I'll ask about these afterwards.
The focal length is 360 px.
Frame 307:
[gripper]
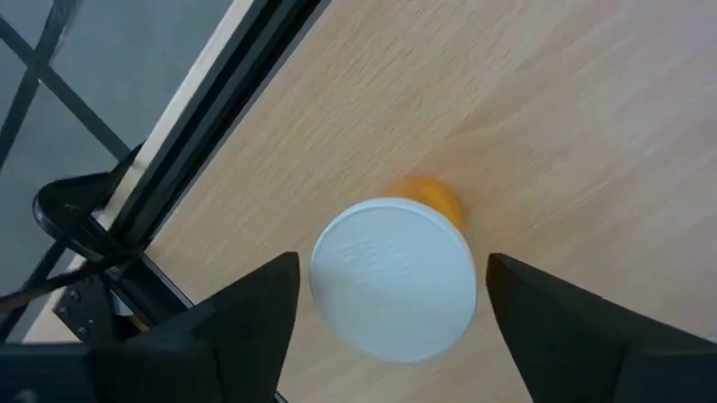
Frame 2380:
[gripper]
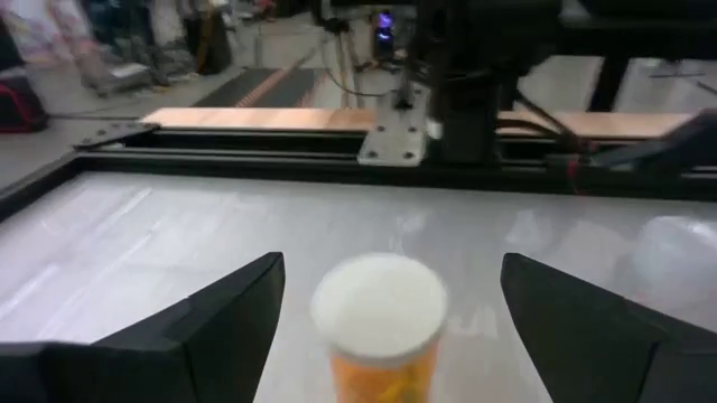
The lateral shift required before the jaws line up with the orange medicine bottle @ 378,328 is 0.2 in to the left.
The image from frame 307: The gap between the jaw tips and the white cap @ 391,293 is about 0.7 in.
